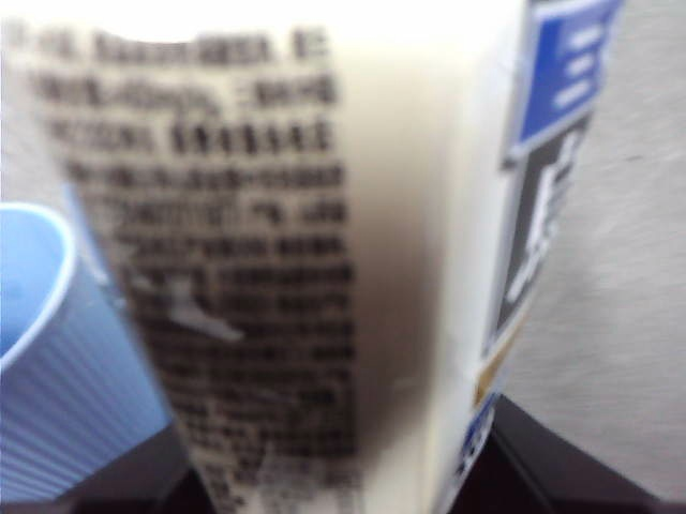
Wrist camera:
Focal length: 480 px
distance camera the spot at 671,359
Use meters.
Maybe 0.22 meters.
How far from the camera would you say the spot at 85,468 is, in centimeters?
Somewhere near 16 centimeters.
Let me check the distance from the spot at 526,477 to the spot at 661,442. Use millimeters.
Straight line: 170 millimeters.
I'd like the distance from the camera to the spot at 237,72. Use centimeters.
That's 4 centimeters.
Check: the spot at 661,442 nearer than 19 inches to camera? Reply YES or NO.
YES
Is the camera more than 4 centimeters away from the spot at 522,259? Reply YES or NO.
YES
